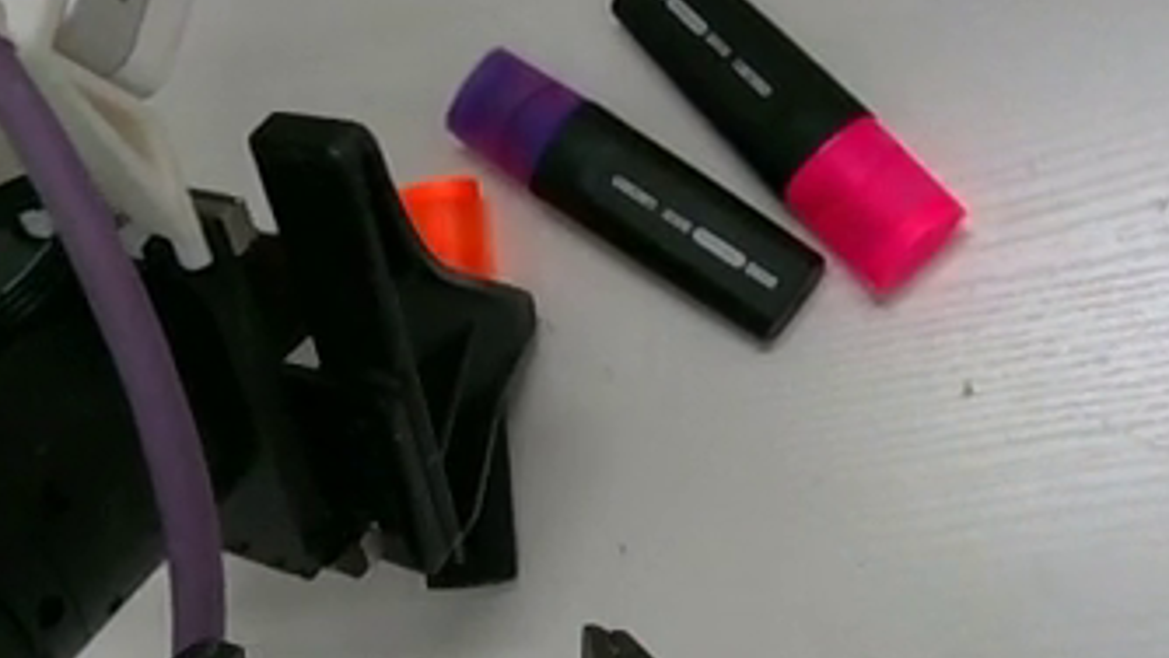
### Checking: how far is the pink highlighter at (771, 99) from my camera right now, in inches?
The camera is separated from the pink highlighter at (771, 99) by 12.6 in.

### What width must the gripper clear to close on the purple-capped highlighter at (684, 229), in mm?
The real-world width of the purple-capped highlighter at (684, 229) is close to 26 mm.

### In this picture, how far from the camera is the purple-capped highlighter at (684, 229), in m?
Seen from the camera, the purple-capped highlighter at (684, 229) lies at a depth of 0.326 m.

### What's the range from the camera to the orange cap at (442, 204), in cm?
From where the picture was taken, the orange cap at (442, 204) is about 35.1 cm away.

